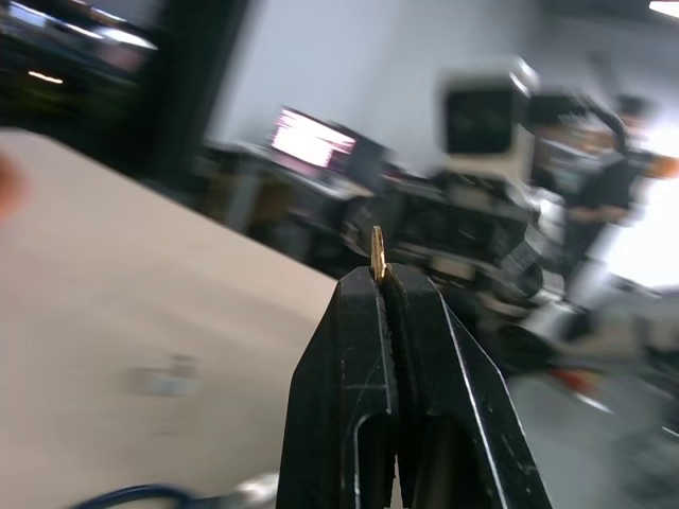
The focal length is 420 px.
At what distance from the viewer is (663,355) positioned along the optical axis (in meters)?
0.315

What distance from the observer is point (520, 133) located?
0.681 feet

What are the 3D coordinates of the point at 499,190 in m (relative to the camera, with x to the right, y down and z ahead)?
(0.073, -0.031, 0.193)

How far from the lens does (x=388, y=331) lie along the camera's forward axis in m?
0.072

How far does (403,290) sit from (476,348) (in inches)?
0.64

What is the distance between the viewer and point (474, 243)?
0.641 feet

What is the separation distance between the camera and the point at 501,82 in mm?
195

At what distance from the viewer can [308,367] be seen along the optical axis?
65 millimetres

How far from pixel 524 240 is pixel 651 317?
8.53 inches

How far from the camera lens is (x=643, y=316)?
330 mm

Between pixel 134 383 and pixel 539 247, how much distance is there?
301mm

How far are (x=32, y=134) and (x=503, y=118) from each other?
2.914 feet

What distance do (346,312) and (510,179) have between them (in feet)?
0.582

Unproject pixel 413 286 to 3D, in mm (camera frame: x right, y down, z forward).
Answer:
(13, 6, 77)

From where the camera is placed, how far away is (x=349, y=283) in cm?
8.3

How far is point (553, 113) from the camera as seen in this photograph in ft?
0.658

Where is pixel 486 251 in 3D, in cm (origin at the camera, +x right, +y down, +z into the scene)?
(6.8, -0.2, 19.4)

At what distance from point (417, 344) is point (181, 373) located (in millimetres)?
332
